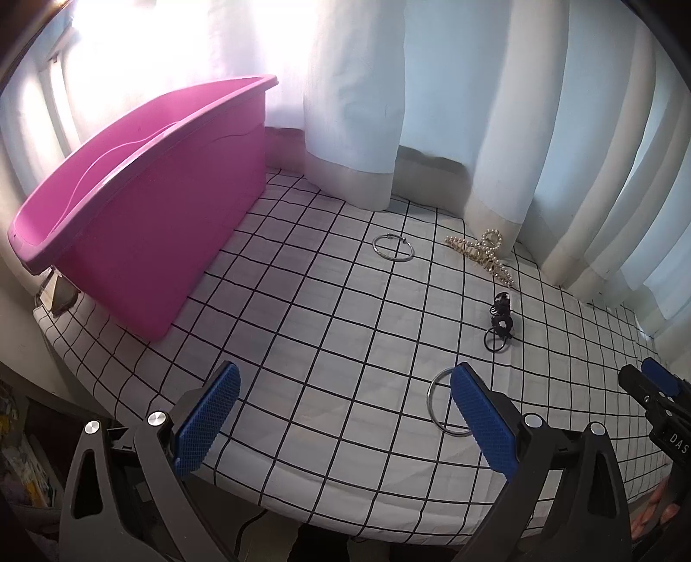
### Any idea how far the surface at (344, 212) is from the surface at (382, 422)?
0.281 m

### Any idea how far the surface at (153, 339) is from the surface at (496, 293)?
0.424 m

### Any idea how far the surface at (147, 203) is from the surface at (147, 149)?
0.048 m

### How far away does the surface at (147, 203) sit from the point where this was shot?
0.162 m

